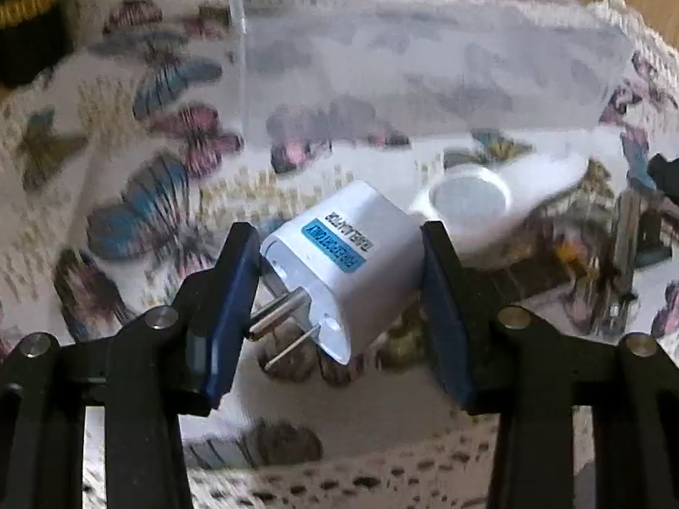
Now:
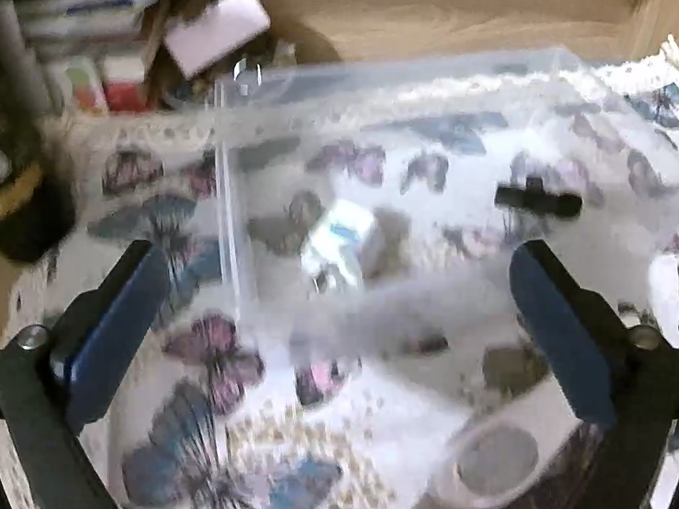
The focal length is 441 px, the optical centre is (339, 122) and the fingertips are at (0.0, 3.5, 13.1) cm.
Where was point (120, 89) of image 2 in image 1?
out of view
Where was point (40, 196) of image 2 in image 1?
[52, 17]
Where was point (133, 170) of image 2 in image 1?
[134, 14]
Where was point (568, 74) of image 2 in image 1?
[518, 3]
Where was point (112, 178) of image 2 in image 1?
[114, 20]
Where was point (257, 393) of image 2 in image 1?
[234, 162]
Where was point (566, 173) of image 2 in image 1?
[513, 62]
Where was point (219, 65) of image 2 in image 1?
out of view
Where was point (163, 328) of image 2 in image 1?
[149, 115]
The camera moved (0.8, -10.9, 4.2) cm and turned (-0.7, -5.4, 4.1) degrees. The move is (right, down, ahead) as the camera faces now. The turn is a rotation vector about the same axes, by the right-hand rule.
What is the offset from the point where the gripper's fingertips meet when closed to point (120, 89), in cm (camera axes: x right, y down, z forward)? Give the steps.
In image 1: out of view, so can't triangulate
Estimated depth ≈ 26.5 cm
Right of the camera ≈ -14.4 cm
Down from the camera ≈ -2.2 cm
From the fingertips = (right, down, depth) - fingertips = (-14.4, -2.2, 26.5) - (0.0, 3.5, 13.1) = (-14.4, -5.7, 13.4) cm
Would closing now pinch that exact spot? no
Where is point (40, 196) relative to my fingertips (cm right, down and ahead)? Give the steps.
In image 1: (52, 17)
Lens distortion: too large to triangulate
Estimated depth ≈ 22.4 cm
Right of the camera ≈ -18.5 cm
Down from the camera ≈ 4.6 cm
From the fingertips = (right, down, depth) - fingertips = (-18.5, 4.6, 22.4) - (0.0, 3.5, 13.1) = (-18.5, 1.1, 9.3) cm
Would closing now pinch that exact spot? no
